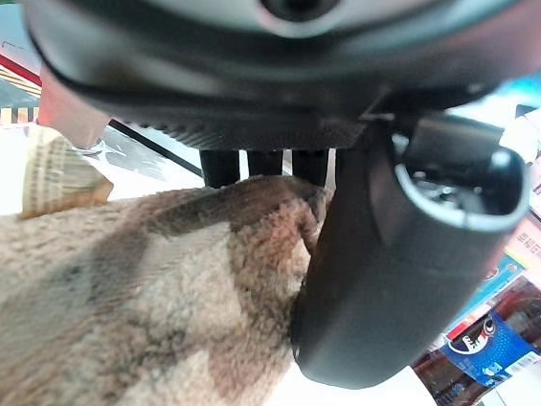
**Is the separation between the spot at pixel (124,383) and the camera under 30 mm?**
no

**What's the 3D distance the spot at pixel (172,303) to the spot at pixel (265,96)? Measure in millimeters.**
54 mm

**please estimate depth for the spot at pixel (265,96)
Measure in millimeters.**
I'd estimate 56 mm.

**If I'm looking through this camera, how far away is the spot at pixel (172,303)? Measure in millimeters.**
72 mm from the camera.

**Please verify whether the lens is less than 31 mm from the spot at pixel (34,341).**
no

